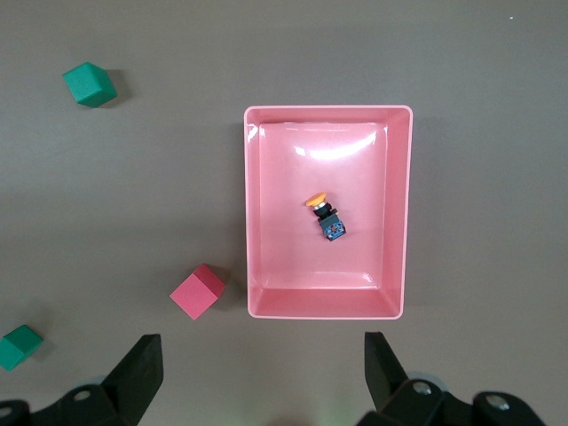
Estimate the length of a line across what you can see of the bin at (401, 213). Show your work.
Physical size: about 32.1 cm
Edge pixels: (327, 106), (327, 319)
Size in the image = 319 - 106 = 213 px
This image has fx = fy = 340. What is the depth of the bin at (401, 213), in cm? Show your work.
Distance from the camera = focal length * physical size / size in the image = 340 * 32.1 / 213 = 51.2 cm
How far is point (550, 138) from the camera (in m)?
0.566
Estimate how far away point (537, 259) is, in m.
0.598
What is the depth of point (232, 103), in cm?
58.1
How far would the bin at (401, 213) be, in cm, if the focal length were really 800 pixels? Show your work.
Distance from the camera = focal length * physical size / size in the image = 800 * 32.1 / 213 = 120.6 cm
